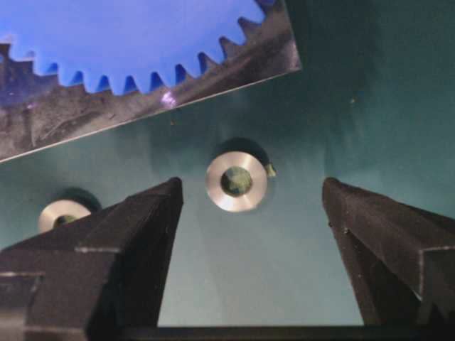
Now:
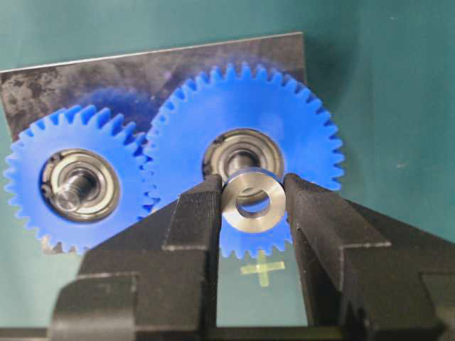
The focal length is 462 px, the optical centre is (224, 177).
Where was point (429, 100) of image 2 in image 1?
out of view
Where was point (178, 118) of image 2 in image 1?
out of view
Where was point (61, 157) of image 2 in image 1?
out of view
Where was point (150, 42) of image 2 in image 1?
out of view
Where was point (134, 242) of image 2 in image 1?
on the gripper
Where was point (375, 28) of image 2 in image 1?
out of view
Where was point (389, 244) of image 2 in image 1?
on the gripper
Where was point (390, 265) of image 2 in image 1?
on the gripper
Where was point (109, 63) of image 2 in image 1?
out of view
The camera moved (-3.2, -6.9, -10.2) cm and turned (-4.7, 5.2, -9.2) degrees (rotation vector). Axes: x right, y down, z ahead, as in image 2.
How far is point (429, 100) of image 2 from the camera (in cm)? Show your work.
In image 1: out of view, so can't triangulate
Depth ≈ 24.8 cm
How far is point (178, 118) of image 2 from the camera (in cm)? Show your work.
In image 1: out of view, so can't triangulate
Depth ≈ 18.7 cm
